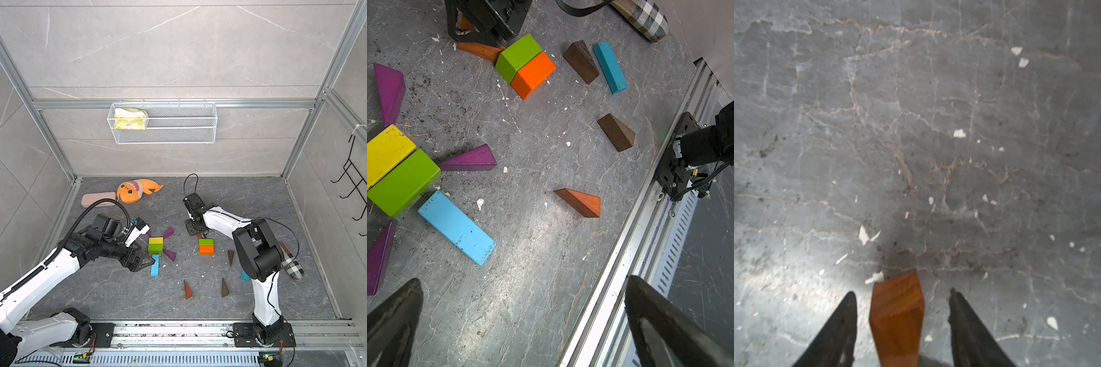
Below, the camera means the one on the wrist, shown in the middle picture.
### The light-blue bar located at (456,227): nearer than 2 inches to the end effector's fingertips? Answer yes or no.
No

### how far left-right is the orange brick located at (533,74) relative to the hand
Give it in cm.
1.4 centimetres to the right to line up with the orange brick located at (533,74).

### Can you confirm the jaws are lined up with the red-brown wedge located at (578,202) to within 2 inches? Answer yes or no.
No

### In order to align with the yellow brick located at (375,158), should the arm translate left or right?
I'd say left.

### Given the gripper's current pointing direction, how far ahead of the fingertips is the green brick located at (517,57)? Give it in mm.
Roughly 246 millimetres ahead of the tips.

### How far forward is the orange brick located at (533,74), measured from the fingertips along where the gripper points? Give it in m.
Looks like 0.243 metres.

